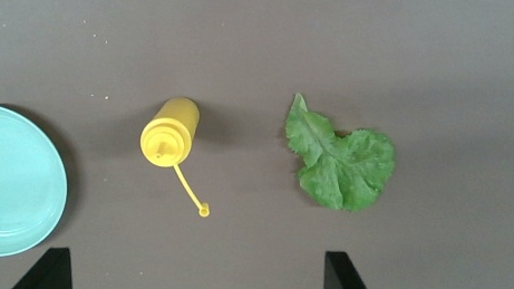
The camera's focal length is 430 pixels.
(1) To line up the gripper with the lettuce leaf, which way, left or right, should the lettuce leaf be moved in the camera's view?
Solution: left
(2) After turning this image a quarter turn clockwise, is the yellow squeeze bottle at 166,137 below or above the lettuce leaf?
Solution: above
